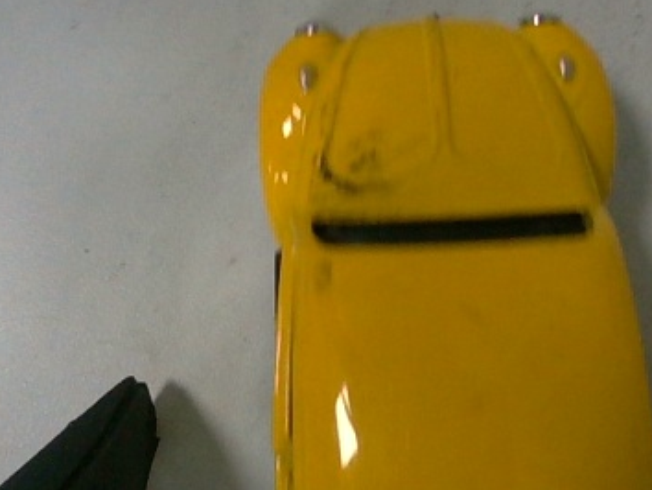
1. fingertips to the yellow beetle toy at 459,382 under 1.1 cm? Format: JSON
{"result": false}
